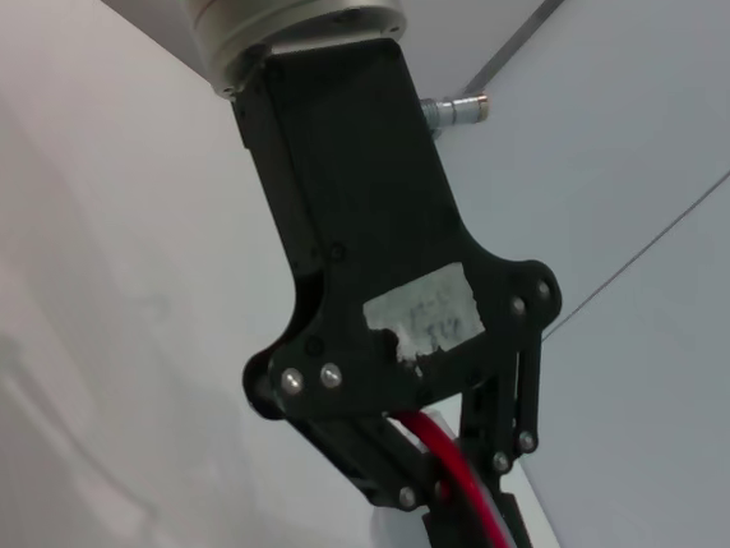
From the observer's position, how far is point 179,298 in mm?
310

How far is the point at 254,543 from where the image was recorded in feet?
0.816

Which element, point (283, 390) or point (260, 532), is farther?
point (260, 532)

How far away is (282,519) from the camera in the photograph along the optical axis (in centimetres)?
26.6

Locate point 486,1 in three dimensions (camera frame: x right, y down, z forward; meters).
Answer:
(0.087, -0.195, 0.558)

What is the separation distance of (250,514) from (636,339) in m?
0.291

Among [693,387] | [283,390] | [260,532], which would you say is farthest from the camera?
[693,387]

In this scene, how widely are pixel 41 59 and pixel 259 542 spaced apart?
24.7 cm

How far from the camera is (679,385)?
43.7 centimetres

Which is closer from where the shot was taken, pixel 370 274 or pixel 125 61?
pixel 370 274

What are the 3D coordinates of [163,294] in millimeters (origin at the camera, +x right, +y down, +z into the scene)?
(-79, 8, 304)

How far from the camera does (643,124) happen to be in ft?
1.643

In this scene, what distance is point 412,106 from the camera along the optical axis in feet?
0.458

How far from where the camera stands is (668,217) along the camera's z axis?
468 millimetres

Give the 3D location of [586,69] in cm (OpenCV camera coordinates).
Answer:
(15.6, -14.4, 54.9)

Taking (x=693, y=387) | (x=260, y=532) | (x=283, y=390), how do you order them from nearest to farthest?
(x=283, y=390)
(x=260, y=532)
(x=693, y=387)

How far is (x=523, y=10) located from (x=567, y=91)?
7.0 cm

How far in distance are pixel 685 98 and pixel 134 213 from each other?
346 mm

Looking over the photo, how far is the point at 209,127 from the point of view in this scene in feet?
1.489

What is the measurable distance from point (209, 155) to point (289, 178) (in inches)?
12.05

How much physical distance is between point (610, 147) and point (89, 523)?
0.414 meters

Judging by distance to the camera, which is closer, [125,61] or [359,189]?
[359,189]

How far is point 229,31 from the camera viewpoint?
12.3cm
